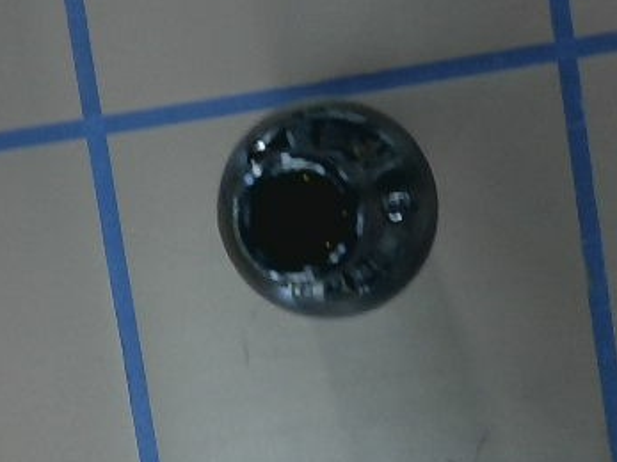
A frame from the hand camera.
From where this photo was taken, how far away is the spot at pixel <200, 443>? Roughly is fine. Tell me briefly. -> 42 cm from the camera.
What's the distance to the spot at pixel <480, 322> from the camera position? Roughly is fine. Tell me briefly. -> Looks like 41 cm.
How far into the scene is the spot at pixel <448, 38>, counting from the camera? Roughly is fine. Tell me briefly. -> Roughly 41 cm from the viewpoint.
Camera-to-spot at pixel <443, 9> range? Roughly is fine. Tell me briefly. -> I'd estimate 41 cm.
Say the depth of the spot at pixel <322, 308>. Roughly is fine. Tell me briefly. -> That's 26 cm.
Give me the range from the camera to the spot at pixel <157, 194>. Roughly is fine. Tell me briefly. -> 42 cm from the camera.
From the camera, how far is the spot at pixel <152, 127>? Roughly is fine. Tell me briefly. -> That's 42 cm.
